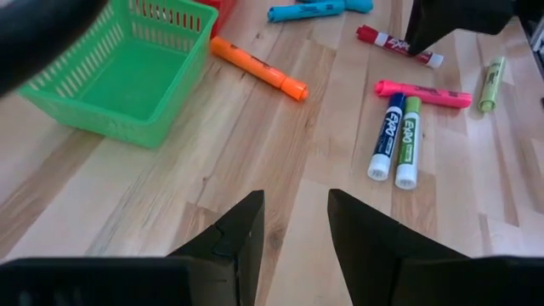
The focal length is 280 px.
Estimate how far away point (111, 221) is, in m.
0.20
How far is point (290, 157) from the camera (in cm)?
26.1
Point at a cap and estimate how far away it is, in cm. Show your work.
Position in the image: (293, 87)
Edge pixels: (282, 82), (307, 95)
Size in pixels = √((307 − 282)² + (95 − 82)²) = 28 px
Physical size ≈ 3.0 cm
Distance from the camera = focal length × physical size ÷ size in pixels = 280 × 3.0 ÷ 28 = 30.0 cm
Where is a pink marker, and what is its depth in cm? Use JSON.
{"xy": [439, 97], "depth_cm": 32.7}
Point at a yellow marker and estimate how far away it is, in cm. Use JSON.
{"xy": [494, 77], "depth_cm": 36.6}
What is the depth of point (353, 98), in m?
0.32
